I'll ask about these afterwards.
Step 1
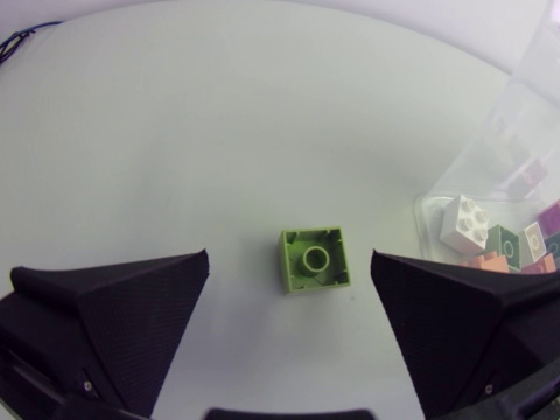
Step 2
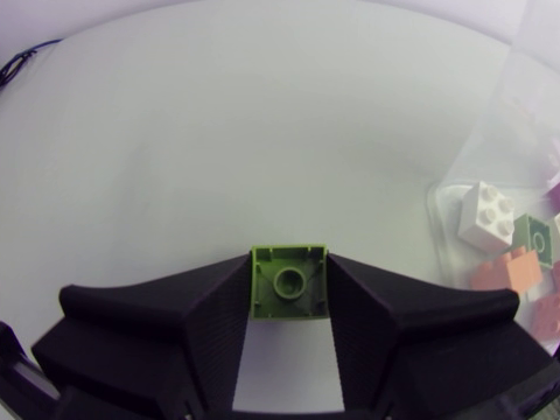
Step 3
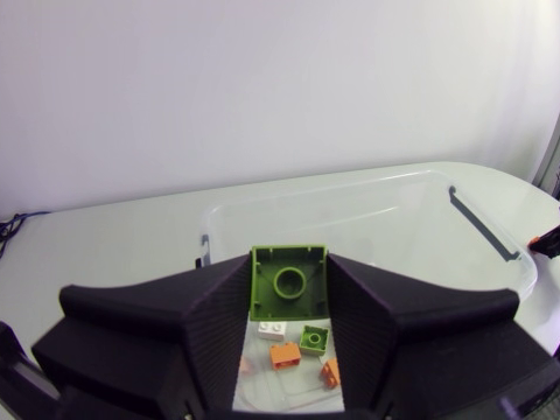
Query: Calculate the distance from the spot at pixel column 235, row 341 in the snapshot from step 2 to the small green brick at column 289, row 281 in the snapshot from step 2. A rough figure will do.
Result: Straight line: 33mm.
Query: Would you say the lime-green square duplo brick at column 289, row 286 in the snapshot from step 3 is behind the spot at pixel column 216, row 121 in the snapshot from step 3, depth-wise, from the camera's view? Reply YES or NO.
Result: NO.
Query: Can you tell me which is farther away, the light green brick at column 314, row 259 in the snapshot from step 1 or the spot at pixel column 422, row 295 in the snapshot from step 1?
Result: The light green brick at column 314, row 259 in the snapshot from step 1 is farther.
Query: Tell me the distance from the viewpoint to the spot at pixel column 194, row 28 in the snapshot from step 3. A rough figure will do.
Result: Approximately 353mm.
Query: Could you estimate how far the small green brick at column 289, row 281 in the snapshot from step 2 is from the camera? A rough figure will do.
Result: Approximately 103mm.
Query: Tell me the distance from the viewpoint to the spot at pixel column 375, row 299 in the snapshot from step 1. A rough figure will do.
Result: 144mm from the camera.
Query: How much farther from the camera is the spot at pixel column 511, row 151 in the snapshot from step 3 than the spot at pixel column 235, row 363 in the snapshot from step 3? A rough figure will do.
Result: Looks like 685mm.
